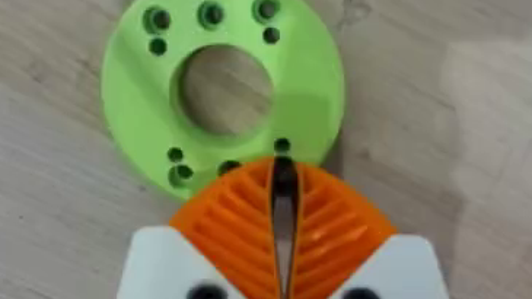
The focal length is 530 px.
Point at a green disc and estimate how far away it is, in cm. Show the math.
Position in the image: (214, 6)
Endpoints: (103, 107), (334, 45)
Apparent size = √((334 − 103)² + (107 − 45)²) = 239 px
Physical size ≈ 9.1 cm
Depth = focal length × physical size ÷ apparent size = 530 × 9.1 ÷ 239 = 20.2 cm
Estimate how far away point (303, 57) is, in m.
0.203
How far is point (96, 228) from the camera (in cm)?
22.9
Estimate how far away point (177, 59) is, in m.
0.204
